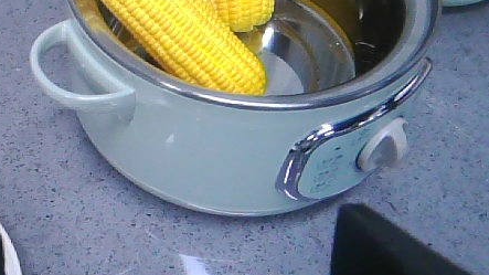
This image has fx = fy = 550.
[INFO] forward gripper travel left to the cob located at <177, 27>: 236 mm
